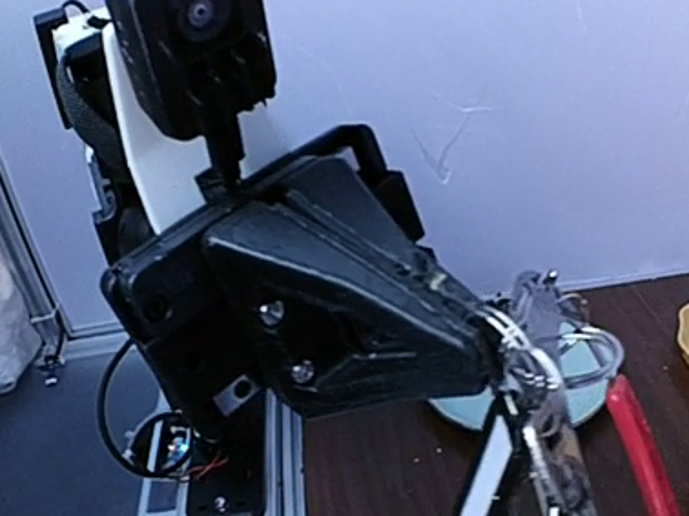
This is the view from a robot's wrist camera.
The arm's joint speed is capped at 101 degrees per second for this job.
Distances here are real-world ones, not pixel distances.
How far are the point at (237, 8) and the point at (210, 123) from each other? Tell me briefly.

They're about 3.1 centimetres apart.

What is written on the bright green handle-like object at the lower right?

It's red, not green, with no visible writing.

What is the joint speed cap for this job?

101 degrees per second

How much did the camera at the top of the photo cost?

Can't tell from the photo.

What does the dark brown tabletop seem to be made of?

Wood, or a wood-look surface

